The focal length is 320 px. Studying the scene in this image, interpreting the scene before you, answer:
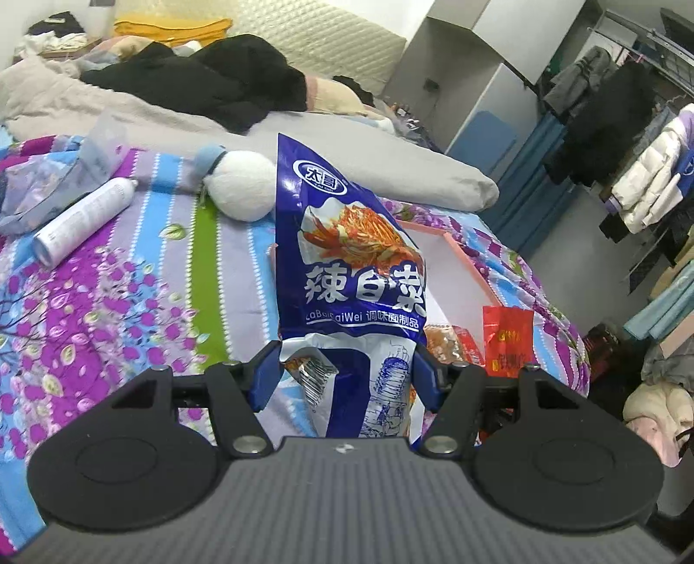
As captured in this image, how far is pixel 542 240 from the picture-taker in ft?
7.567

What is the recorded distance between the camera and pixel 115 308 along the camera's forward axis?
346mm

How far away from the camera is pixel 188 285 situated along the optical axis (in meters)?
0.433

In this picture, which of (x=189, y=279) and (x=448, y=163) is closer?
(x=189, y=279)

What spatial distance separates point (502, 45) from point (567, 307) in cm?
192.7

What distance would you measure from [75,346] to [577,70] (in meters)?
2.117

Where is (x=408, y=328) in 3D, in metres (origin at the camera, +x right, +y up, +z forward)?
(0.028, -0.026, 0.145)

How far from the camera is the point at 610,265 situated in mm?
1756

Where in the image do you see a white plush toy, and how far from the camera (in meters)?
[241,191], 0.531 meters

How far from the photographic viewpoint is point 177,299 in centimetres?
41.4

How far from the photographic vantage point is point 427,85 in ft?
6.757

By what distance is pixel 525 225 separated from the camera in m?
2.314

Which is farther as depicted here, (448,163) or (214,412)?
(448,163)

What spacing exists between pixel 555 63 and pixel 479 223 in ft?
5.932

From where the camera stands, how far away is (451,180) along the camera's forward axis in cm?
108.3

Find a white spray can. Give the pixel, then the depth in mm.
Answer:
(83,219), 360 mm

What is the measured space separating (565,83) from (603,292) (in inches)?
57.86

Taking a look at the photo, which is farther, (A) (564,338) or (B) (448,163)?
(B) (448,163)

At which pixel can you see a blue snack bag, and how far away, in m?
(349, 260), 0.144 m

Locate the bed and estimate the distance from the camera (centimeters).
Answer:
(130, 304), 36.7 centimeters

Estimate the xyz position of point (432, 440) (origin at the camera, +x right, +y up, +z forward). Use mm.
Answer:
(18, -36, 61)
